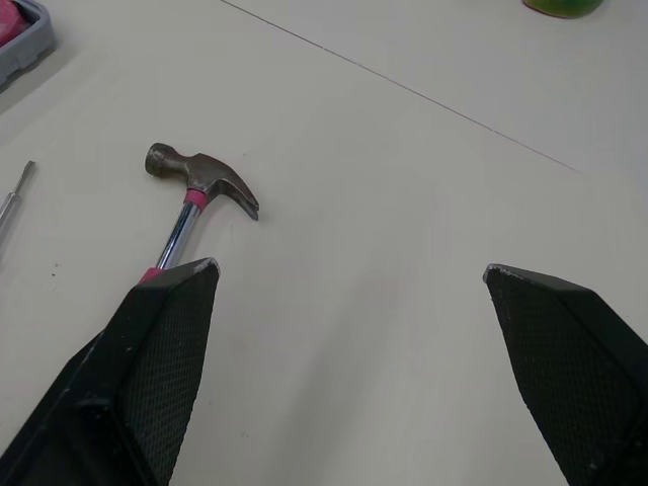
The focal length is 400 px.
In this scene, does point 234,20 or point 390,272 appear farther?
point 234,20

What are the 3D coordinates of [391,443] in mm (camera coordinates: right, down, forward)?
(33, 98, 194)

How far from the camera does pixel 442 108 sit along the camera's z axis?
322 mm

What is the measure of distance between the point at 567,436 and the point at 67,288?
0.725 feet

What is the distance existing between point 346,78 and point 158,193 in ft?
0.581

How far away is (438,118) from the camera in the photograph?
31.6cm

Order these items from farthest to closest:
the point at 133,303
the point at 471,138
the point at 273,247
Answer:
1. the point at 471,138
2. the point at 273,247
3. the point at 133,303

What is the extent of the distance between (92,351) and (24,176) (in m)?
0.222

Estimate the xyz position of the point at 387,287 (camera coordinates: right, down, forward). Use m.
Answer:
(0.038, 0.024, 0.236)

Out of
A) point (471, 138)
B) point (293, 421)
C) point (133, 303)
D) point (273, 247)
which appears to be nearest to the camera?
point (133, 303)

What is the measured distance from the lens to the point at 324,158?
273mm

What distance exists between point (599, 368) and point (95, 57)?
330 mm

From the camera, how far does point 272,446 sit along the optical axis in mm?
185

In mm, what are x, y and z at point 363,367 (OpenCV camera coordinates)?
(21, 65, 212)

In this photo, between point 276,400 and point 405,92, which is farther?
point 405,92

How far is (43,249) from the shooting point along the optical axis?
0.209 metres

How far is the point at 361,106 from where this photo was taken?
306 mm

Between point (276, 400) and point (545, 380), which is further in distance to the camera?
point (276, 400)

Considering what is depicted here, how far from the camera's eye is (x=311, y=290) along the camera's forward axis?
8.91 inches

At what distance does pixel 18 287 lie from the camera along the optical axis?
0.653 ft

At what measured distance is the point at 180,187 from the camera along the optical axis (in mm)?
241

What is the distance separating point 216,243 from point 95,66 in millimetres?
162

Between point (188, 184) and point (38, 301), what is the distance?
96 mm
